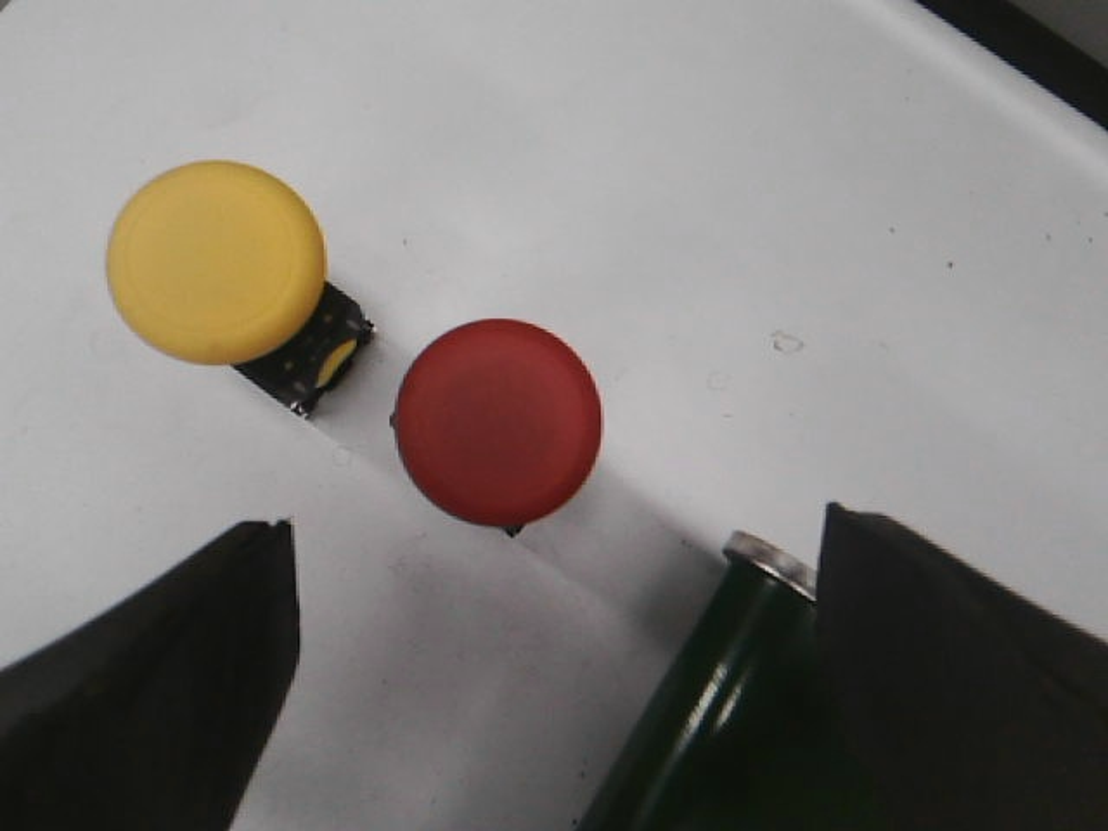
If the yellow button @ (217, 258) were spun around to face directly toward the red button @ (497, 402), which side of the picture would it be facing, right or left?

right

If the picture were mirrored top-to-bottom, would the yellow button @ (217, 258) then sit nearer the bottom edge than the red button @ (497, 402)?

yes

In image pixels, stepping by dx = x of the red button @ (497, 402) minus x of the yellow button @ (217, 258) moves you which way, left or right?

right

